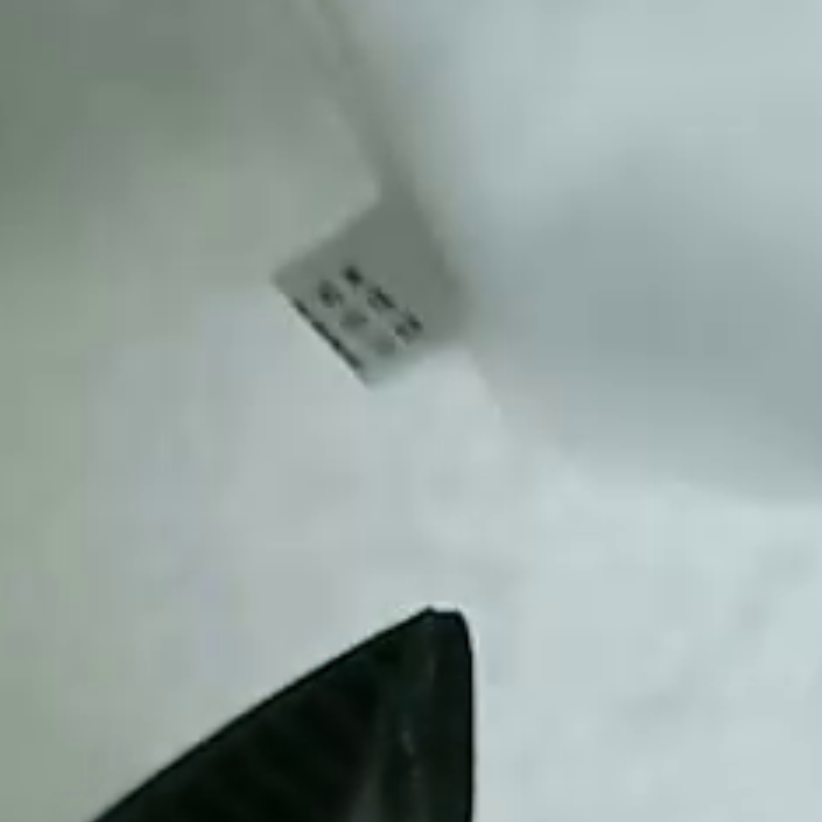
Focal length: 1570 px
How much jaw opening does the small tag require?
around 0.015 meters

